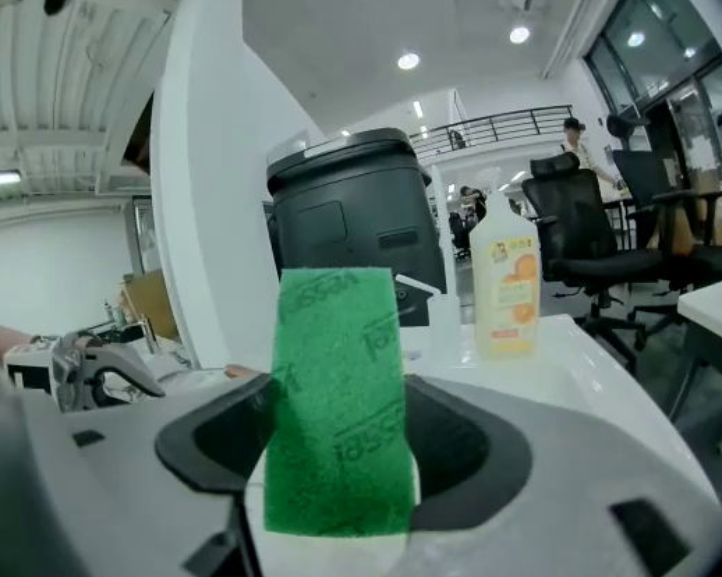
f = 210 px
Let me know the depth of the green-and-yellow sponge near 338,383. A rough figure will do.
10 centimeters

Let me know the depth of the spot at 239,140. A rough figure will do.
50 centimeters

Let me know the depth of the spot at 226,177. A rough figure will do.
47 centimeters

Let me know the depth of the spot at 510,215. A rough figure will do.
27 centimeters

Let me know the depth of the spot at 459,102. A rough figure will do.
344 centimeters

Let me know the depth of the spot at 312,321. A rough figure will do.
10 centimeters

